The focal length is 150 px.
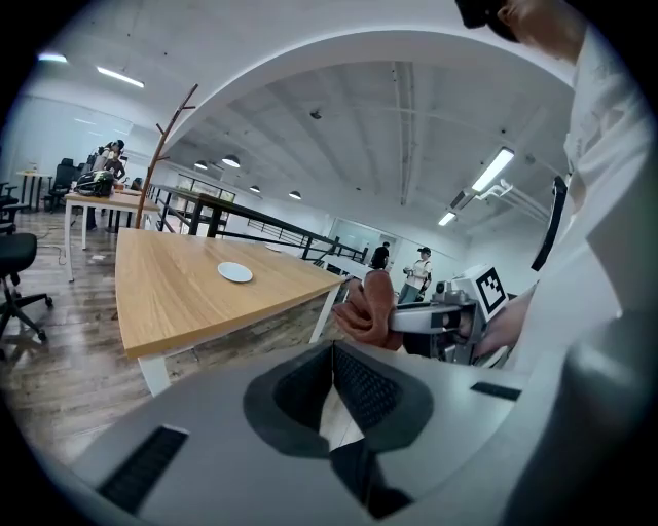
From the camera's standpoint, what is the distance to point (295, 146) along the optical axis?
3824 millimetres

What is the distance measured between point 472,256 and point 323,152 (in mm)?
5870

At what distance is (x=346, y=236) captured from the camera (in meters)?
5.928

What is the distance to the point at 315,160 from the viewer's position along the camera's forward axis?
436.7 centimetres

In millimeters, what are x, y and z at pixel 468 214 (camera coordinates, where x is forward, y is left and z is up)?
(3463, -4009, 1410)

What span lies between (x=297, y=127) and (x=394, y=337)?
14.886 ft

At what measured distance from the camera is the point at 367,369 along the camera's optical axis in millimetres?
70

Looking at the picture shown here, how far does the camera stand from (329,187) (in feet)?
18.934

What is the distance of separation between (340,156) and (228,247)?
4.330m

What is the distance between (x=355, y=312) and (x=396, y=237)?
587.6 cm

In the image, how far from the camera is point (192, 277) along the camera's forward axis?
0.370 metres

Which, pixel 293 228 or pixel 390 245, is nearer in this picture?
pixel 293 228

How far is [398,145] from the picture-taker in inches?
106.03

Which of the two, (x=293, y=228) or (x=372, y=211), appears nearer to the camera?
(x=293, y=228)

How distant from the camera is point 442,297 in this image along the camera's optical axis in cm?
21.2

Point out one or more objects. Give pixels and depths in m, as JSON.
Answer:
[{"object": "cloth", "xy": [369, 307], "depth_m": 0.157}]

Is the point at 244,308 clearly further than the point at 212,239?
No

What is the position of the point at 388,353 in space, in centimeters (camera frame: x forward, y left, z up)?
(8.5, -3.7, -5.7)
